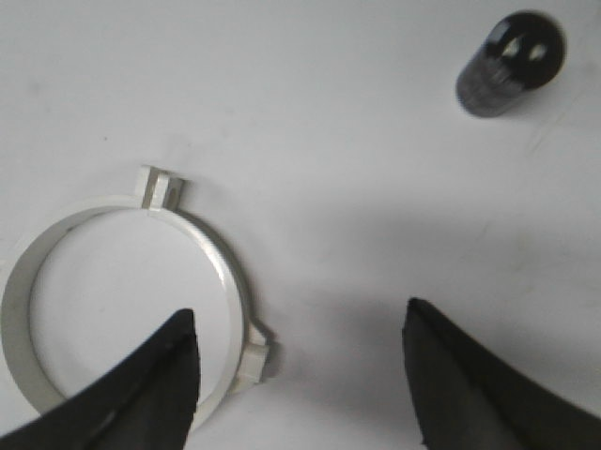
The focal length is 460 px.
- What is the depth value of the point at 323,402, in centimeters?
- About 22.9 centimeters
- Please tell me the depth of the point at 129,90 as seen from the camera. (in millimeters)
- About 244 millimeters
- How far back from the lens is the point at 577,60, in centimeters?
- About 22.8 centimeters
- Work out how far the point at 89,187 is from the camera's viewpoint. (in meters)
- About 0.244 meters
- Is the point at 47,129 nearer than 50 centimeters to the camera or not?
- Yes
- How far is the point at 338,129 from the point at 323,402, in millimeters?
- About 136 millimeters
